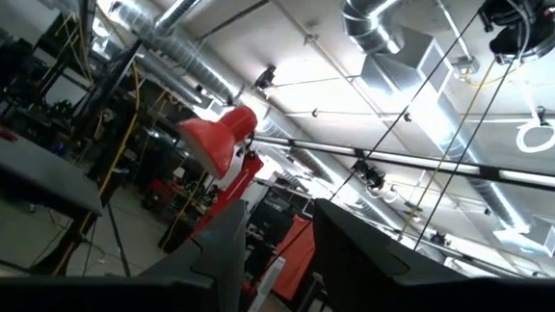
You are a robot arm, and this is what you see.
The straight-line distance between the gripper tips and the tall red desk lamp at (x=211, y=138) is 40.6 cm.
